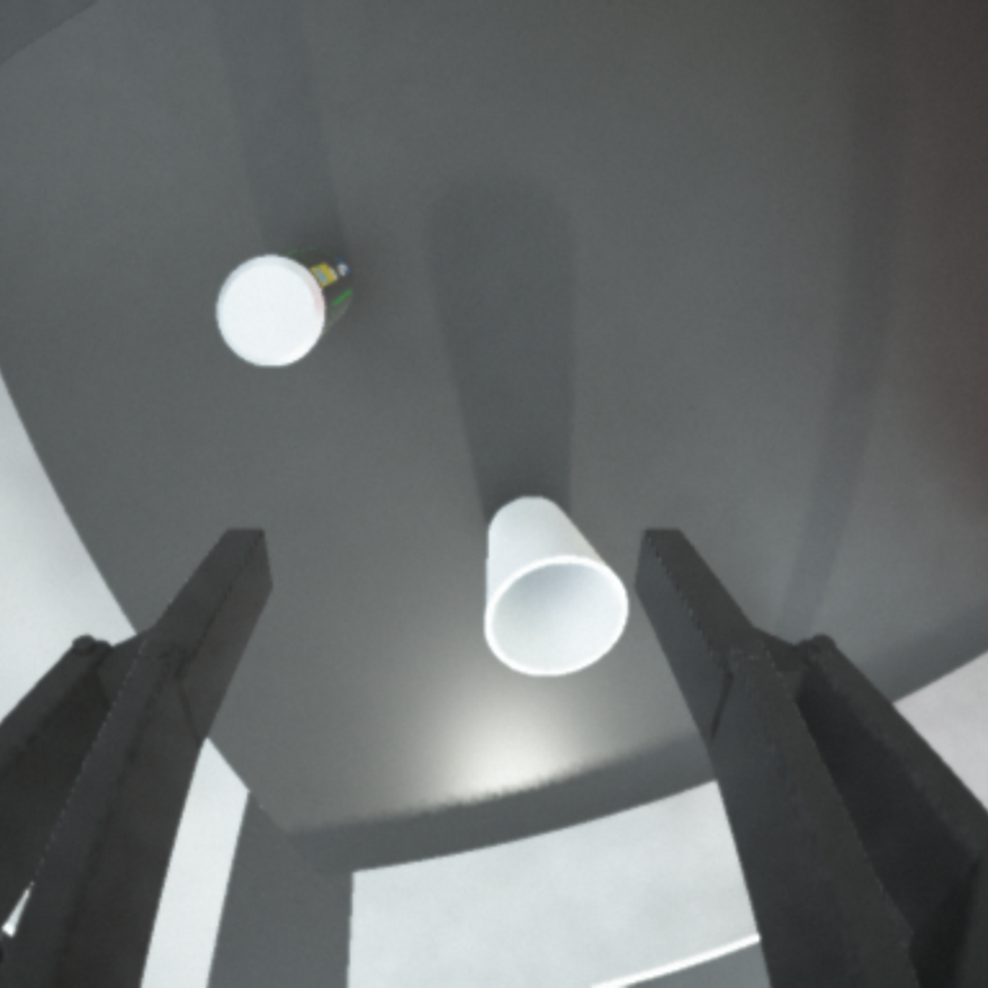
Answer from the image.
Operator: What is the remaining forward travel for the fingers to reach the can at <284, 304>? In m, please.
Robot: 0.159 m.
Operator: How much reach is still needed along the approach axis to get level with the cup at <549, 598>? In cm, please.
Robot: Something like 25.8 cm.
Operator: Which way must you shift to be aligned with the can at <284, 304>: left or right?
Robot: Pretty sure it's left.
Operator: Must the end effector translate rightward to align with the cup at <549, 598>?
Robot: yep
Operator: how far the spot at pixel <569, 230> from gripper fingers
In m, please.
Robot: I estimate 0.320 m.
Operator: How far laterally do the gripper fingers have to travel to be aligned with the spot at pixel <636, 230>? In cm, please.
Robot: Should be 12.5 cm to the right.
